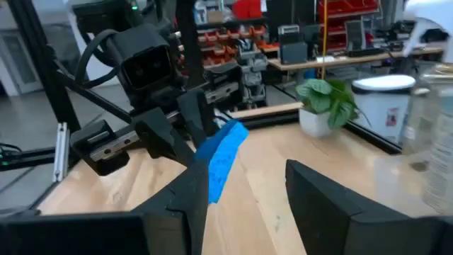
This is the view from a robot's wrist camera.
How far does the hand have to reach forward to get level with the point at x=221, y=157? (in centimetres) 3.8
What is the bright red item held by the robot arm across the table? The item held by that arm is bright blue, not red, and looks like a piece of cloth or similar material.
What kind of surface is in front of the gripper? A light wooden tabletop
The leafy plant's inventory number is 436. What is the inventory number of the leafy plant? 436
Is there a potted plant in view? Yes, there is a potted plant in view.
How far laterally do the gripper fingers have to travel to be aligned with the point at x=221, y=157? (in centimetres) left 1.5
